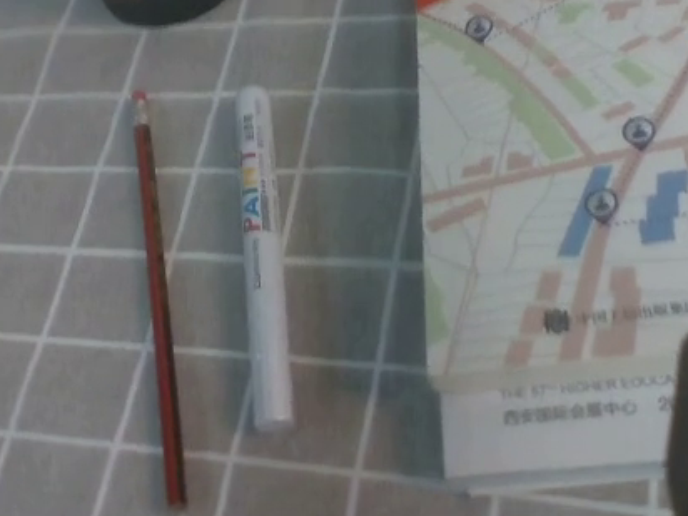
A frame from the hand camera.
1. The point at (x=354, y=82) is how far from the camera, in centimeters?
Estimated at 42.1 centimeters.
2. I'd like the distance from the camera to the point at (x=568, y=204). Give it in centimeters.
Close to 32.7 centimeters.
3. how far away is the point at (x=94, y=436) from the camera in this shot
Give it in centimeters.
Roughly 38.5 centimeters from the viewpoint.
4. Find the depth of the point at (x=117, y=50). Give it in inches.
The point at (x=117, y=50) sits about 18.6 inches away.
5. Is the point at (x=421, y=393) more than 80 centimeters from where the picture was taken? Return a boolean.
false
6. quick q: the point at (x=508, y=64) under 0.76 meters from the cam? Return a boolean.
true
